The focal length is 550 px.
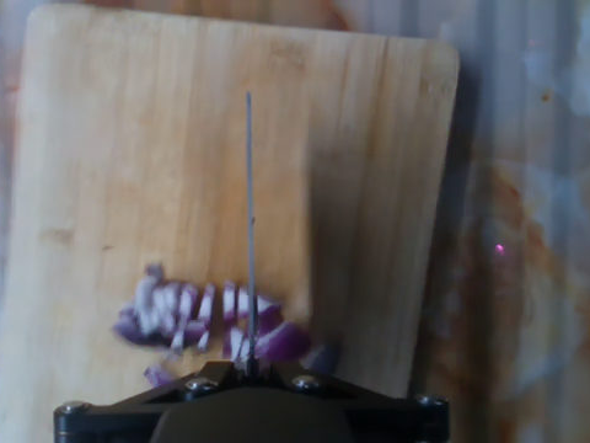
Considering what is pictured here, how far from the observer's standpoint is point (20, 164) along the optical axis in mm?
308

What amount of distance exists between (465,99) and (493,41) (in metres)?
0.03

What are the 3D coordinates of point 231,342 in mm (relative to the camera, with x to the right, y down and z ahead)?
(-35, 66, 301)

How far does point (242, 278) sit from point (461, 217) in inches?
4.91

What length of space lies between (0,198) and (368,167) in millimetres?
221

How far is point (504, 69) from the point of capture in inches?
11.93

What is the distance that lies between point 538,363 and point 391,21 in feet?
0.67

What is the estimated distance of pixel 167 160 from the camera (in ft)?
0.99

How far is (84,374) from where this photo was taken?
31.6 cm

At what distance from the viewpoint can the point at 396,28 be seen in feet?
1.00

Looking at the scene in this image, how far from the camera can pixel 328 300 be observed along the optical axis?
11.92 inches

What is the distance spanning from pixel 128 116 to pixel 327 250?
0.13m

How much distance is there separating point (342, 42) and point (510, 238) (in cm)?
13.9

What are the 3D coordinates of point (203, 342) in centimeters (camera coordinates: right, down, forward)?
(-4.9, 6.5, 29.7)

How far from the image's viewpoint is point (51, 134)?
305 mm

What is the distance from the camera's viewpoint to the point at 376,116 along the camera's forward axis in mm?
293

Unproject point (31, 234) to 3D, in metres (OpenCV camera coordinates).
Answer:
(-0.151, 0.007, 0.310)

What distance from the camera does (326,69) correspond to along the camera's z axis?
293 millimetres
